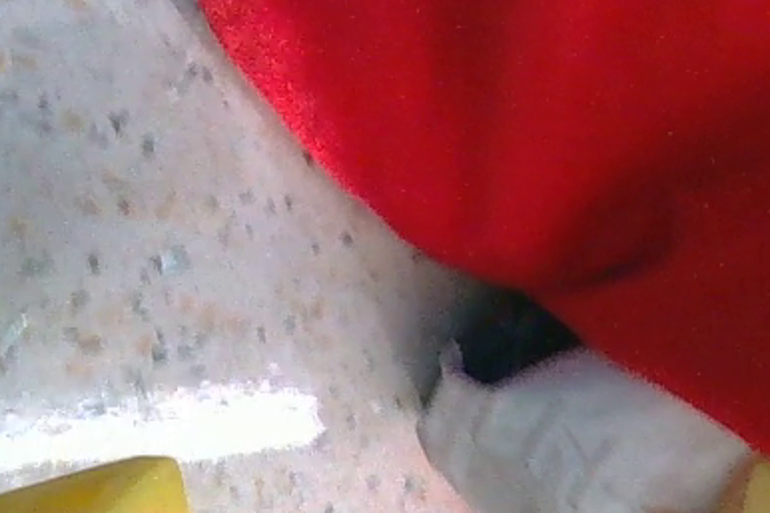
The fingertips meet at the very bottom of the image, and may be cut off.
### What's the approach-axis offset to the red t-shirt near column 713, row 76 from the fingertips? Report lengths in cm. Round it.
Approx. 5 centimetres.

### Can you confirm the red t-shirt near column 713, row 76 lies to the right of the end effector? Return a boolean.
True

